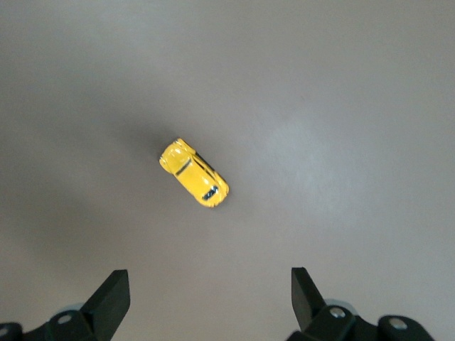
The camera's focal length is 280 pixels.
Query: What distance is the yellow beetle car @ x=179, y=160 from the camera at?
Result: The camera is 0.352 metres from the yellow beetle car @ x=179, y=160.
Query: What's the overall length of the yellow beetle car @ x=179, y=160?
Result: I'd say 0.101 metres.
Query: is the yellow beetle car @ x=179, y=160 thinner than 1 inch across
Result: no
